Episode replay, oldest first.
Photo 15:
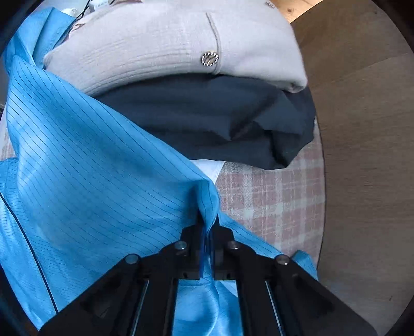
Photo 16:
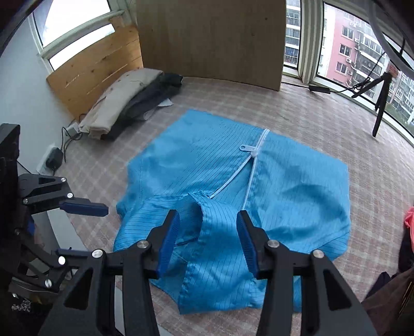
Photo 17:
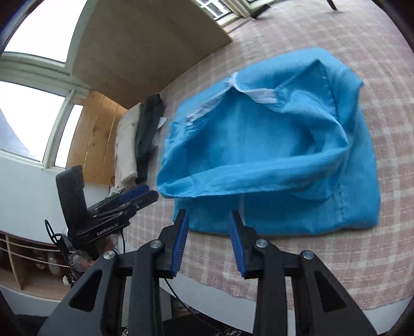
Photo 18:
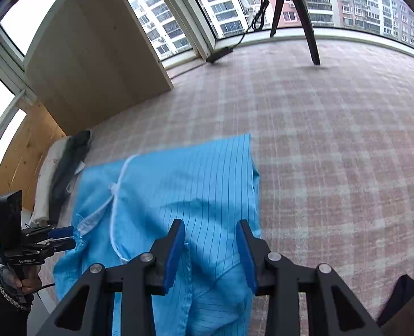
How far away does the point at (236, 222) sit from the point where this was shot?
0.126 m
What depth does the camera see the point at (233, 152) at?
0.162 m
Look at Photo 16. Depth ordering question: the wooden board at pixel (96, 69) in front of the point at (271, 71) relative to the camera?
No
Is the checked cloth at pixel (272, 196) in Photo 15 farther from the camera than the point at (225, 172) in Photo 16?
No
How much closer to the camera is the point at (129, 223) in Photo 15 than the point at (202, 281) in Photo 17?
0.132 m
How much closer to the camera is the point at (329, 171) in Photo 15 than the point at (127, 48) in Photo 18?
0.123 m
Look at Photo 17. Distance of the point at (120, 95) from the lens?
0.538 m
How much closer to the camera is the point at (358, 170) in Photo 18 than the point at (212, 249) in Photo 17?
0.109 m
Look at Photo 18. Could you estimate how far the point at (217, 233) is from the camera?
0.124 m
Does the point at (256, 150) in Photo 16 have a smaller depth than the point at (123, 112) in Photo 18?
Yes
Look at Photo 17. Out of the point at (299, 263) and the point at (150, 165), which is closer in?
The point at (299, 263)
